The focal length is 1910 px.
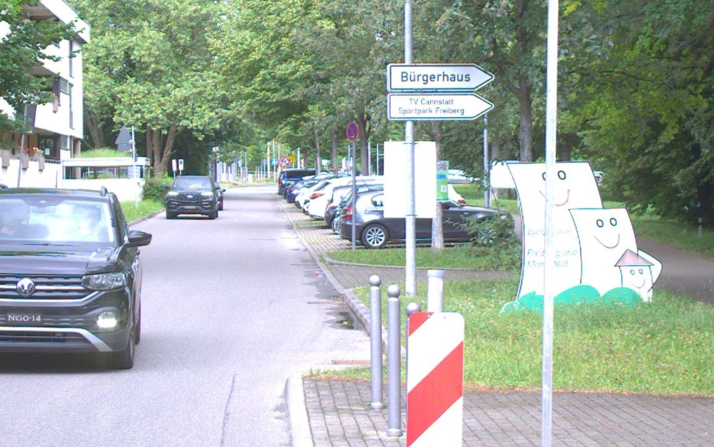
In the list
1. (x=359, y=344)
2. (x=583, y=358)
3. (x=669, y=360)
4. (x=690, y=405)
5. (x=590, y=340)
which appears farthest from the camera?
(x=359, y=344)

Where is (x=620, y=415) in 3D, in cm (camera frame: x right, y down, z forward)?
(184, 133, 1339)

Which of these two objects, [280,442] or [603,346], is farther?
[603,346]

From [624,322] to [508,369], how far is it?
16.1 ft

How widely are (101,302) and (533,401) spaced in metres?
4.05

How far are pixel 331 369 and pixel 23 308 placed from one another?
2.71m

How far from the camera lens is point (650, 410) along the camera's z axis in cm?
1383

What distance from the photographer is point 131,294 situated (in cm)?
1647

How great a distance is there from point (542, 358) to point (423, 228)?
28148 millimetres

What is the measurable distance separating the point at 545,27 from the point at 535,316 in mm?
5905

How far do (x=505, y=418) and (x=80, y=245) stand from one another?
539 cm

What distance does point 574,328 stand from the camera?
19.8 meters

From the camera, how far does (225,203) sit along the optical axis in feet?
250

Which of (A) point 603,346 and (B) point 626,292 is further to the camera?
(B) point 626,292

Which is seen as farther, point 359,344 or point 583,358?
point 359,344

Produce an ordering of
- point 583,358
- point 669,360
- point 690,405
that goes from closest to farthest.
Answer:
point 690,405 < point 583,358 < point 669,360

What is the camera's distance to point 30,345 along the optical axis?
52.4 feet

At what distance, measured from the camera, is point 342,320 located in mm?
23207

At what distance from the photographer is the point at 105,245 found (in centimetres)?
1689

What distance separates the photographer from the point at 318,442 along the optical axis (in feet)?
38.0

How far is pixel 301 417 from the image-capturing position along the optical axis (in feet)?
42.9

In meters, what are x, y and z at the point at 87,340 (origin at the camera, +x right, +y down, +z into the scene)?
(-2.29, 0.99, 16.14)

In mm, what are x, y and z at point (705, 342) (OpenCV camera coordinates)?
(3329, 1128, 18357)
